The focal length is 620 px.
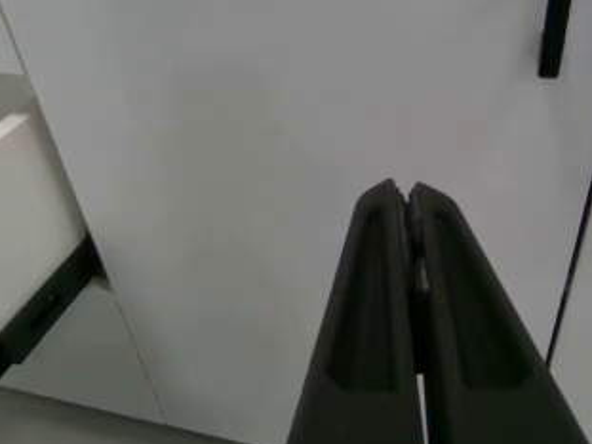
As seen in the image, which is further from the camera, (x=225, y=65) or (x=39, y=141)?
(x=39, y=141)

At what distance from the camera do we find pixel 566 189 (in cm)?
37.7

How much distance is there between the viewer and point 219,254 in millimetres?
516

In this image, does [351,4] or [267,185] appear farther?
[267,185]

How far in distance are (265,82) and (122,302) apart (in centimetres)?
29.9

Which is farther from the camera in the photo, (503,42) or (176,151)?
(176,151)

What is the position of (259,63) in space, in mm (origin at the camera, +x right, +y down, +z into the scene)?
(-23, -98, 392)

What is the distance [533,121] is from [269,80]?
6.51 inches

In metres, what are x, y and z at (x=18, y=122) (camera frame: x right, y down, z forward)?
(-0.210, -0.075, 0.493)

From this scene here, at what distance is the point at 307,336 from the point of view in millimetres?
548

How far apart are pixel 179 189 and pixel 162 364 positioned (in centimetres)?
24.5

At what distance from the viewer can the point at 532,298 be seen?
43.9 centimetres

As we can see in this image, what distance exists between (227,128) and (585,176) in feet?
0.78

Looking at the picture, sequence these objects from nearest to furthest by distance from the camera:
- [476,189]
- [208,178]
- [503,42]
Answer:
[503,42] → [476,189] → [208,178]

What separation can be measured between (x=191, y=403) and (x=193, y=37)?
0.43 metres

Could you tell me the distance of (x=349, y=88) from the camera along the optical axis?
0.38 m

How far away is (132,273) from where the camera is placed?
22.48 inches

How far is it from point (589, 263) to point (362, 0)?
0.23m

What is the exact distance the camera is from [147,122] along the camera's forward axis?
1.484 ft

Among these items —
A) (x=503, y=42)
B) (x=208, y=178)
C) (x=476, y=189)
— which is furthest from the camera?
(x=208, y=178)

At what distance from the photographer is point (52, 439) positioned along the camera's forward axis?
2.728ft

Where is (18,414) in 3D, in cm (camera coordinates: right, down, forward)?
(-36.8, 25.7, 86.6)

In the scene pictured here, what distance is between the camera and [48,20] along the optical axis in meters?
0.42
